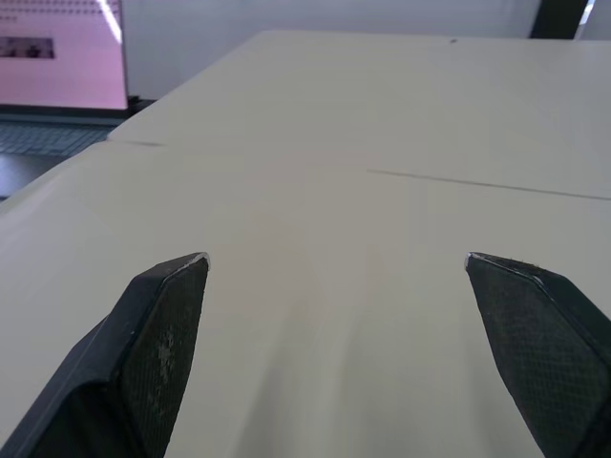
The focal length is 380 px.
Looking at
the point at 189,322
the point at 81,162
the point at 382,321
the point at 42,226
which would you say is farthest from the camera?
the point at 81,162

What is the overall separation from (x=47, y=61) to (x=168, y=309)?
0.851 m

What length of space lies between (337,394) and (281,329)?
0.122ft

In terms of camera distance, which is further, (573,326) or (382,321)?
(382,321)

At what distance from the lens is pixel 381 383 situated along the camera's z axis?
0.453 ft

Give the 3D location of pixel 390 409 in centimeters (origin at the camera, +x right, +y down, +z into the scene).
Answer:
(2.9, 6.2, 12.8)

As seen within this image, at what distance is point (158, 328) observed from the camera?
0.067m

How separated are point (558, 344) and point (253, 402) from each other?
0.105 metres

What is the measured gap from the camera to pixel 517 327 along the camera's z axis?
77 millimetres

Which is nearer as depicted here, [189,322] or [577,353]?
[577,353]

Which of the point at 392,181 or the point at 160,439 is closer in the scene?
the point at 160,439

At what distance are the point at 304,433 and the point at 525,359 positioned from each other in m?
0.082

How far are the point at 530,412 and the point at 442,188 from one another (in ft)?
0.626

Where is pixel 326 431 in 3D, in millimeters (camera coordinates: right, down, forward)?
(7, 70, 128)

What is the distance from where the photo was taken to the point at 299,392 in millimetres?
140

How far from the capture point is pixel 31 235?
0.744 feet

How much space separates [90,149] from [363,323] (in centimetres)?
28.8

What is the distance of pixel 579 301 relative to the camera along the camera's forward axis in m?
0.066

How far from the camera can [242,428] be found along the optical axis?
0.129 metres

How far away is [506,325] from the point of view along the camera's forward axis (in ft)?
0.267

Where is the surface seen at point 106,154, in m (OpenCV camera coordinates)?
(-0.167, -0.062, 0.314)

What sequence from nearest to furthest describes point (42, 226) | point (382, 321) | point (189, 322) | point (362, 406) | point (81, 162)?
point (189, 322)
point (362, 406)
point (382, 321)
point (42, 226)
point (81, 162)

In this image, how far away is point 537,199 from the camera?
232mm
